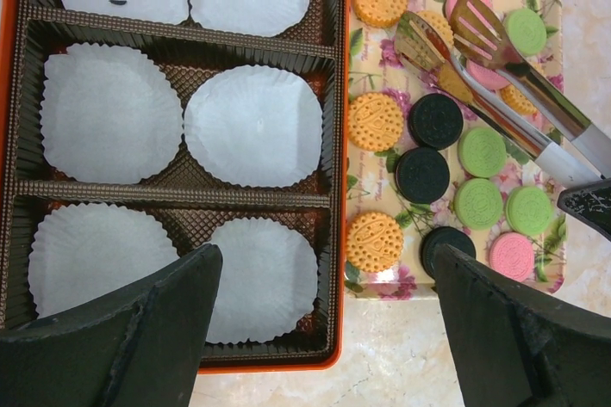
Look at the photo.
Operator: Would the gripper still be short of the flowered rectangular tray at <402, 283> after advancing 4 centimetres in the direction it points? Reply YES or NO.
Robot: YES
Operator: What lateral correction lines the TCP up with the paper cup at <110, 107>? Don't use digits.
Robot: fifteen centimetres to the left
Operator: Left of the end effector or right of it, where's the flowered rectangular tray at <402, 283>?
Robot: right
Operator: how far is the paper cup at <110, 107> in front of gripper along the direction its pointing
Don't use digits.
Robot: fourteen centimetres
